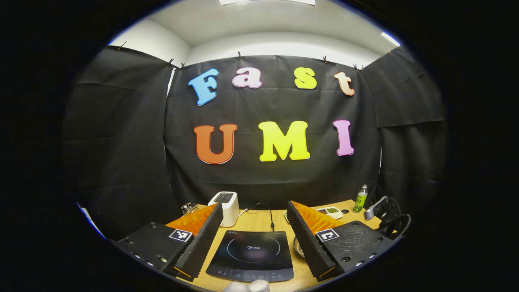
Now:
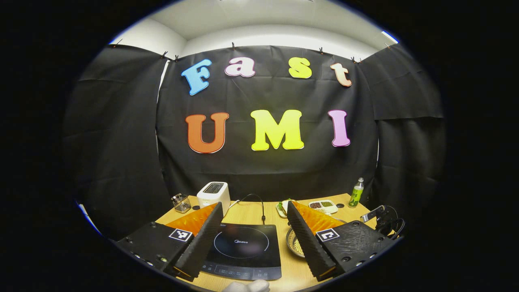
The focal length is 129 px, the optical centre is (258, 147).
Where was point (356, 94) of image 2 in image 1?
[359, 103]
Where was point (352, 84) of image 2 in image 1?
[355, 93]
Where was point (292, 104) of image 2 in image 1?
[298, 115]
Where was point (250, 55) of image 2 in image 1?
[257, 66]
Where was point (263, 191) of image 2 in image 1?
[271, 200]
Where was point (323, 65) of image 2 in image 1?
[327, 75]
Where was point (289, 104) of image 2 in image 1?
[295, 115]
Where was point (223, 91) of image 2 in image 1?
[231, 102]
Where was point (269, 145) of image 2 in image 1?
[276, 156]
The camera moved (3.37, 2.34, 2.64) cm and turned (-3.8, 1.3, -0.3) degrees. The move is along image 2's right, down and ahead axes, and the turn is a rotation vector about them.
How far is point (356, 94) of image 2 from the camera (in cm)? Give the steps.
Match in image 1: (359, 103)
Lens distortion: too large to triangulate
Estimated depth ≈ 76.1 cm
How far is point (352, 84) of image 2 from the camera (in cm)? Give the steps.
Match in image 1: (355, 93)
Lens distortion: too large to triangulate
Estimated depth ≈ 77.0 cm
